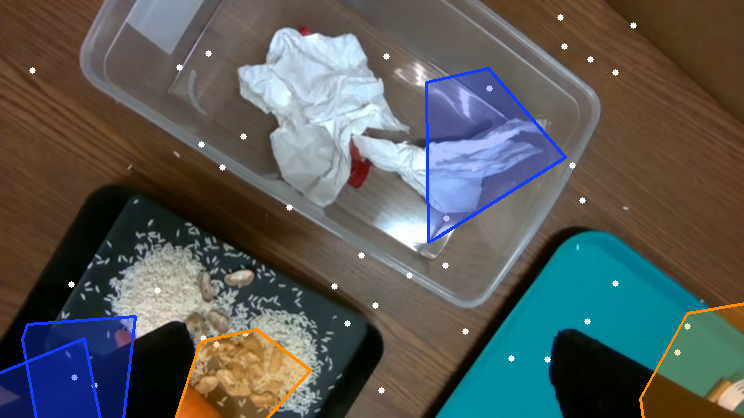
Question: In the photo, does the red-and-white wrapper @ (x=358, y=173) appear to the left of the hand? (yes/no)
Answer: yes

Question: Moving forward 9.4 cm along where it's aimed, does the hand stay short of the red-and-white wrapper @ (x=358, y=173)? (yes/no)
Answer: yes

